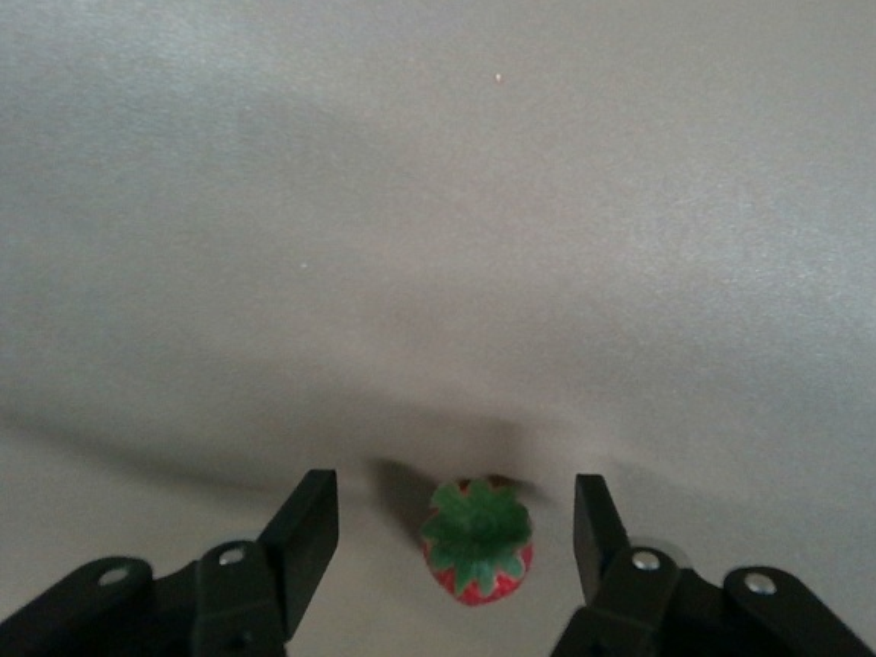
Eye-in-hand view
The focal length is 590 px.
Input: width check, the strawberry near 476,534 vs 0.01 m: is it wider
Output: Yes
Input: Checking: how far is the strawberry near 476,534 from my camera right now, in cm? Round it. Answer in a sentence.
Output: Measured from the camera, the strawberry near 476,534 is 15 cm away.
